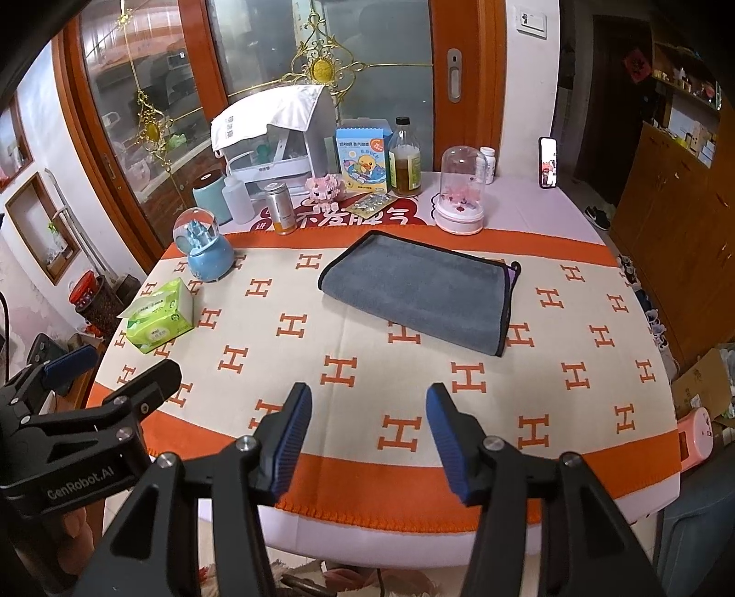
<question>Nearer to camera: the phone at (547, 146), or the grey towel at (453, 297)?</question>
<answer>The closer one is the grey towel.</answer>
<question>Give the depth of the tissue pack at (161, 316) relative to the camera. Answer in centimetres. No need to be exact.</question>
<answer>40 cm or so.</answer>
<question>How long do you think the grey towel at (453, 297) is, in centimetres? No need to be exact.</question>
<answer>Roughly 30 cm.</answer>
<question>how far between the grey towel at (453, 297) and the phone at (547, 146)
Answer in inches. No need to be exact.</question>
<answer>Roughly 25 in in a straight line.</answer>
